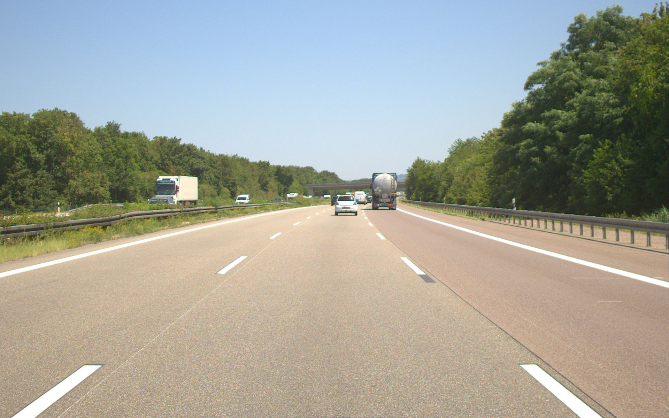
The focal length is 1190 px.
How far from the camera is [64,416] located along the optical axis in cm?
814

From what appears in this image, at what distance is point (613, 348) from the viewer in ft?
39.6

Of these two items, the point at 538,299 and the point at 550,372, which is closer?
the point at 550,372

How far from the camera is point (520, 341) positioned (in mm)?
12567

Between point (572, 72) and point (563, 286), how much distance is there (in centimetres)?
6091

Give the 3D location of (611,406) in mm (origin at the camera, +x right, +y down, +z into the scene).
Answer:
(2039, 1465, 8726)

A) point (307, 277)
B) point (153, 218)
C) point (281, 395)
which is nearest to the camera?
point (281, 395)

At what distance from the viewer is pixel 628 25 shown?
262ft

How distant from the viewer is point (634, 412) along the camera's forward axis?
8417 millimetres

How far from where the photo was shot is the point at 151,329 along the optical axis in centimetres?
1331

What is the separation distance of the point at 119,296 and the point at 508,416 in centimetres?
1007

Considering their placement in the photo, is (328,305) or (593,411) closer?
(593,411)

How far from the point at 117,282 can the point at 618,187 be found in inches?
1882

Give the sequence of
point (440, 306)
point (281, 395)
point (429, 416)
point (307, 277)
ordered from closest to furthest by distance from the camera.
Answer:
point (429, 416)
point (281, 395)
point (440, 306)
point (307, 277)

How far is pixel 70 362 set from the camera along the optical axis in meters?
10.7

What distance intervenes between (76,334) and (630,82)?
6308cm

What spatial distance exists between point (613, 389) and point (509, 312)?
6057 mm

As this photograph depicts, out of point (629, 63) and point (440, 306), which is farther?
point (629, 63)

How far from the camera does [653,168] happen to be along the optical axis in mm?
62537

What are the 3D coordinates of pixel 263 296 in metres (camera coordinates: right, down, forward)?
(-1.01, 1.35, 17.68)

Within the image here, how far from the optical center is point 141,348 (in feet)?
38.4

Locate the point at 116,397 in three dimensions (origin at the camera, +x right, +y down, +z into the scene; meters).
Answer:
(-1.62, 1.44, 8.98)

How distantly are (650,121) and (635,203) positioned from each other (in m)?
9.32
